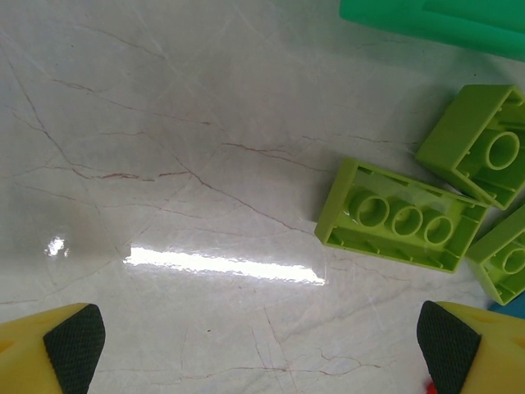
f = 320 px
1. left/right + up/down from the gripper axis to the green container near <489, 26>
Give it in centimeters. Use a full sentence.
The in-plane displacement from the gripper axis to the green container near <489, 26> amounts to 5.8 cm to the right and 7.6 cm up.
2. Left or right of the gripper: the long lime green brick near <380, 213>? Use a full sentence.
Compared with the jaws, the long lime green brick near <380, 213> is off to the right.
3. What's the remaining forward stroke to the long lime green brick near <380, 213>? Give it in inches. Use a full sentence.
Along the tool axis, the long lime green brick near <380, 213> sits beyond the tool tip by 1.4 in.
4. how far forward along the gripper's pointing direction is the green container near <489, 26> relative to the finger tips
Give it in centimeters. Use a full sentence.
The approach depth from the fingertips to the green container near <489, 26> is about 2.4 cm.
